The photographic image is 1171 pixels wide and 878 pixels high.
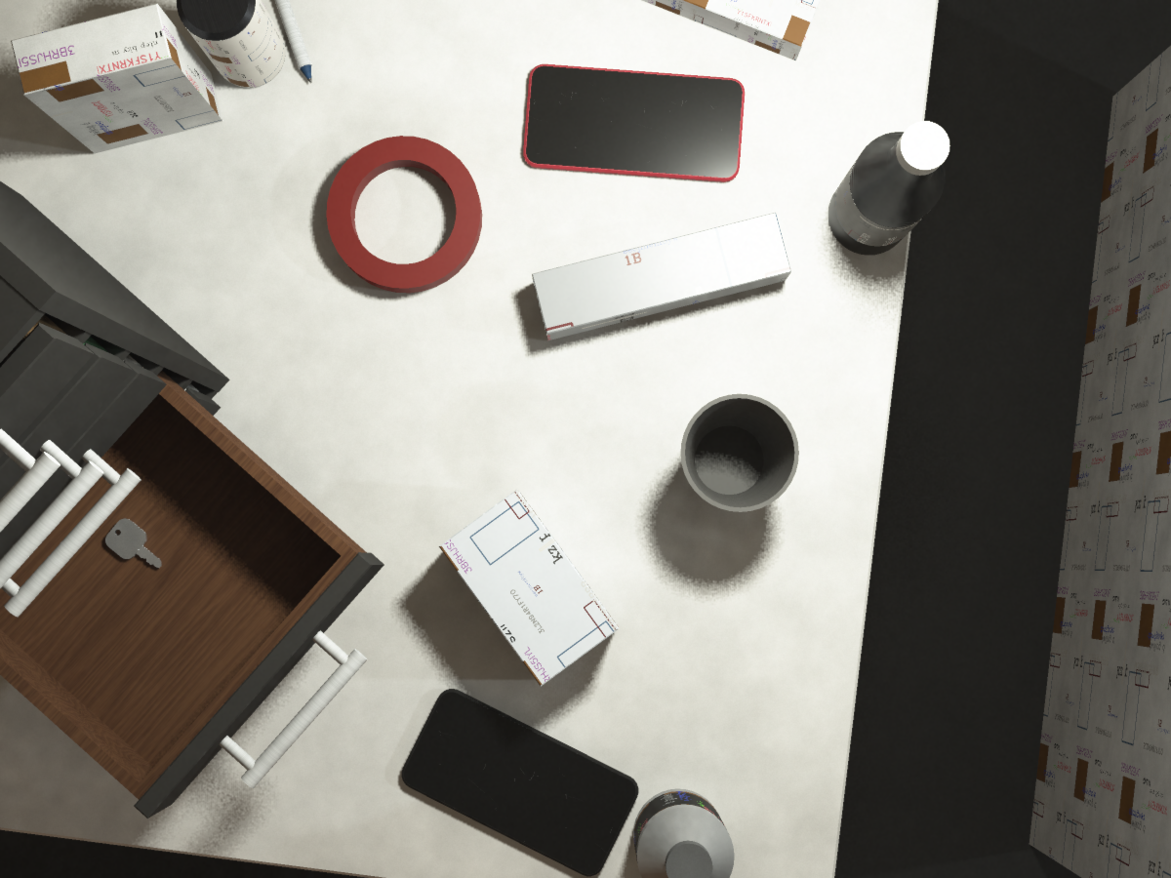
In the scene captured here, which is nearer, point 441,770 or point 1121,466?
point 441,770

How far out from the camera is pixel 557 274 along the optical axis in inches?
52.68

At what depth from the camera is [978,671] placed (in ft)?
7.10

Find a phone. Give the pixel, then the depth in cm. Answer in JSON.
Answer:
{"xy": [633, 123], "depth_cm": 137.9}

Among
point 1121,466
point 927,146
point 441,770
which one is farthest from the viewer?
point 1121,466

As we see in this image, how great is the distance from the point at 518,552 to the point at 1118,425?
36.93 inches

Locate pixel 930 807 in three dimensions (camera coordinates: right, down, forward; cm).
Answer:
(39.4, 42.0, 215.3)

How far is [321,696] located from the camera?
1.22 metres

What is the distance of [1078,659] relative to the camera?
203.9 cm

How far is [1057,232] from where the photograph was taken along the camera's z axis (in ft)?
7.20

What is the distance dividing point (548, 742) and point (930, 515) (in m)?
0.94

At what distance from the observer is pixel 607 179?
4.544 feet

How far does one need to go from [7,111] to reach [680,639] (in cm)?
62.7

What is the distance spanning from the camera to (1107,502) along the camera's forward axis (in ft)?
6.58

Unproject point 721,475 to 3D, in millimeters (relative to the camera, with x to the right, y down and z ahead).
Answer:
(99, 26, 1367)

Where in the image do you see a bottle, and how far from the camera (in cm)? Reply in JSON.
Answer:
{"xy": [889, 188], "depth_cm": 121.3}

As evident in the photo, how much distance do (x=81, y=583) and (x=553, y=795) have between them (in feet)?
1.19

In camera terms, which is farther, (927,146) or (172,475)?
(172,475)

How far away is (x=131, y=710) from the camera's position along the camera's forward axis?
125.8 centimetres
